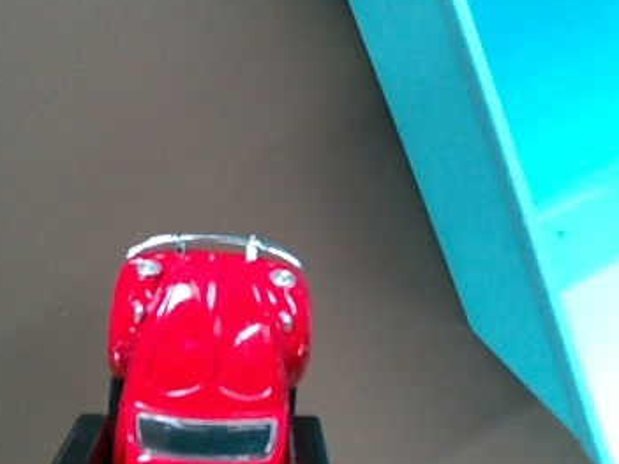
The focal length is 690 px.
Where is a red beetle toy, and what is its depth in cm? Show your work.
Position in the image: (208, 334)
Edges: (115, 427), (286, 438)
Size in the image = √((286 - 115)² + (438 - 427)²) = 171 px
True size ≈ 3.5 cm
Depth = focal length · true size / size in the image = 690 · 3.5 / 171 = 14.1 cm
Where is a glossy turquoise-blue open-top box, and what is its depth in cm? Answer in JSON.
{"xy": [545, 57], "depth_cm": 28.7}
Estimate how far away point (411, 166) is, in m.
0.285
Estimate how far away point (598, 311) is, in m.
0.306
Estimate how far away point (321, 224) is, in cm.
28.2
